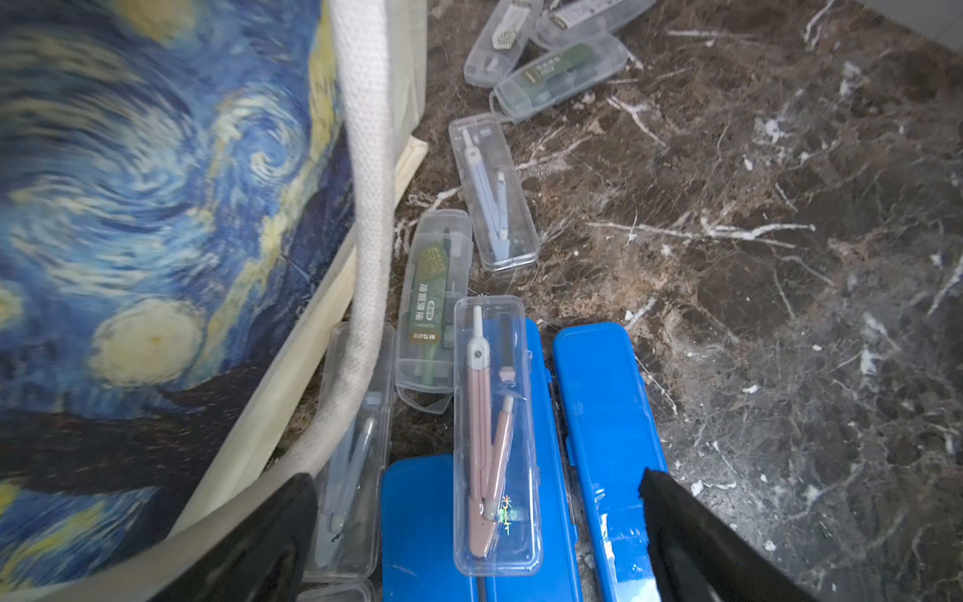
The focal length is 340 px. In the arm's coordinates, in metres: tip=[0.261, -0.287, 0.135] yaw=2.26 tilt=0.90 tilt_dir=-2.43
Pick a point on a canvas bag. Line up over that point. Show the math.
Canvas bag: pixel (157, 208)
Where the gripper would land: (483, 477)
Gap right in the picture ≈ -0.103 m
Gap up in the picture ≈ 0.077 m
Picture right, in the arm's axes = (cos(yaw), sin(yaw)) = (cos(2.26), sin(2.26)) = (-0.636, 0.772)
Picture up, in the arm's axes = (-sin(yaw), cos(yaw)) = (-0.772, -0.636)
Move = gap right · picture right + gap up · picture up = -0.103 · (-0.636, 0.772) + 0.077 · (-0.772, -0.636) = (0.006, -0.128) m
Target = tip + move = (0.261, -0.287) + (0.006, -0.128) = (0.267, -0.415) m
Length of the move = √(0.006² + (-0.128)²) = 0.128 m
Lined up before moving (within 0.02 m)? 0.128 ≥ 0.02, so no
